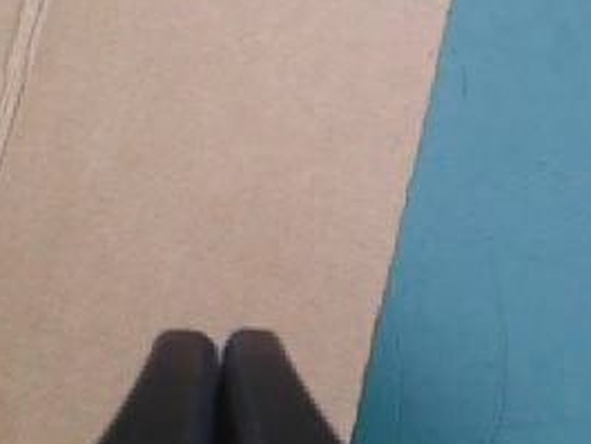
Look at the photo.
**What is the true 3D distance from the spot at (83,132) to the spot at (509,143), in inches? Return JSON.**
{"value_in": 4.0}

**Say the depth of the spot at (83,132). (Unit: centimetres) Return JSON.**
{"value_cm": 26.7}

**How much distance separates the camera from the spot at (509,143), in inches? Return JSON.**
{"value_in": 10.4}

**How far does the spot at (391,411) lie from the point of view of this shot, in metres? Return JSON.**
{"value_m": 0.259}

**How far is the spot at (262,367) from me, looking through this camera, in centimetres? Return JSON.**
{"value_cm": 11.0}

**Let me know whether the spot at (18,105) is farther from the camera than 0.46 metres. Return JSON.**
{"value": false}

